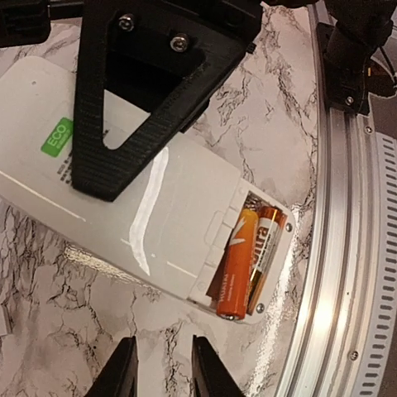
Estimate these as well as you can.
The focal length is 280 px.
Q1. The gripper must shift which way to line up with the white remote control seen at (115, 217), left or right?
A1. left

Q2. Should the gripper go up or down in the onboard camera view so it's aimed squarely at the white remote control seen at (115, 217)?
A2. up

